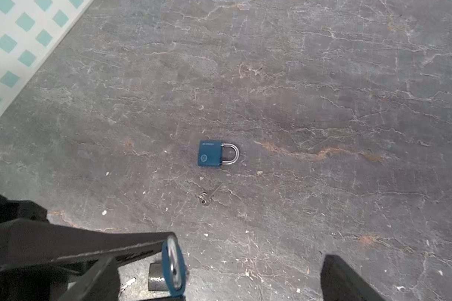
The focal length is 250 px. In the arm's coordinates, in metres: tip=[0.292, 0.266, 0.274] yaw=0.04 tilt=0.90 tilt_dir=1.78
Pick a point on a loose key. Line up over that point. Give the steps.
Loose key: pixel (209, 195)
Going straight down, the gripper lands at: (260, 257)
Error right in the picture ≈ -0.070 m
Error up in the picture ≈ 0.080 m
Picture right, in the arm's axes = (cos(yaw), sin(yaw)) = (cos(0.04), sin(0.04)) = (0.999, 0.040)
Picture up, in the arm's axes = (-sin(yaw), cos(yaw)) = (-0.040, 0.999)
Move = error right · picture right + error up · picture up = -0.070 · (0.999, 0.040) + 0.080 · (-0.040, 0.999) = (-0.073, 0.077) m
New position = tip + move = (0.292, 0.266) + (-0.073, 0.077) = (0.219, 0.343) m
Length of the move = √((-0.073)² + 0.077²) = 0.106 m
Already lined up (within 0.02 m)? 0.106 ≥ 0.02, so no
